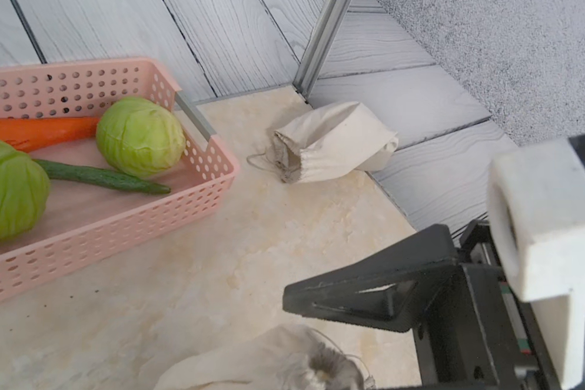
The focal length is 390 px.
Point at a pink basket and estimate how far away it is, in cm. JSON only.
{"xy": [144, 215], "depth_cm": 42.7}
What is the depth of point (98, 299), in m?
0.419
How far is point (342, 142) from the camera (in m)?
0.631
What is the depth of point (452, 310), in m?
0.171
